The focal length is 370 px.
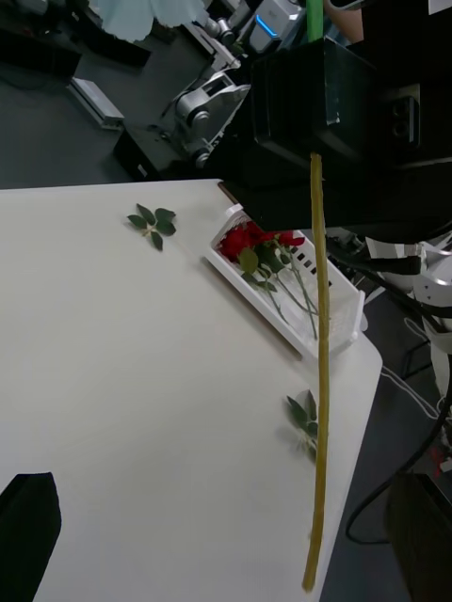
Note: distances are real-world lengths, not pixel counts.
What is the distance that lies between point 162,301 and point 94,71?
3.077 meters

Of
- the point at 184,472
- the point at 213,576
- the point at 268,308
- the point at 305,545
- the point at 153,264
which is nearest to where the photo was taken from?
the point at 213,576

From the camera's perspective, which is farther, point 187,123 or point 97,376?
point 187,123

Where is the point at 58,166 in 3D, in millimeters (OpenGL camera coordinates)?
(-862, 709, -1916)

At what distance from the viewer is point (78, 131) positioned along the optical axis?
2230 millimetres

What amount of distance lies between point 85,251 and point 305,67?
0.554 m

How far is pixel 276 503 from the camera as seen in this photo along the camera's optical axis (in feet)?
1.705

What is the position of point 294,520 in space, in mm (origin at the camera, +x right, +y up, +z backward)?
(100, -313, -521)

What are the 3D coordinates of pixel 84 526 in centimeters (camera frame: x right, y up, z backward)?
(-13.7, -22.2, -36.0)

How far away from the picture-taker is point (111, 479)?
0.403 meters

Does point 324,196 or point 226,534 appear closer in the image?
point 324,196

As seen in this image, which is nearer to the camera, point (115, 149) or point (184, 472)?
point (184, 472)

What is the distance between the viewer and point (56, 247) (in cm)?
55.8

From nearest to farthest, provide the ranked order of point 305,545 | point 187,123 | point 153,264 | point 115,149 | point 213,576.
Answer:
point 213,576 < point 305,545 < point 153,264 < point 187,123 < point 115,149

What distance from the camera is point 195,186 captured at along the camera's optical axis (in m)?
0.985

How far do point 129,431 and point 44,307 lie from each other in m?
0.196

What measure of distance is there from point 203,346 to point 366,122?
1.770 feet

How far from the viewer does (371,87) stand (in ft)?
0.361

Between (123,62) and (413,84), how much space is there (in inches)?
160.51

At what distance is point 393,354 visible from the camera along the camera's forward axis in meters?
3.002

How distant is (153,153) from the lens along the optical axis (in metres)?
2.270

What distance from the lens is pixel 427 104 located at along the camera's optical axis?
12.0 centimetres

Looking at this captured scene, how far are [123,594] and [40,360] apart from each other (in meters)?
0.257
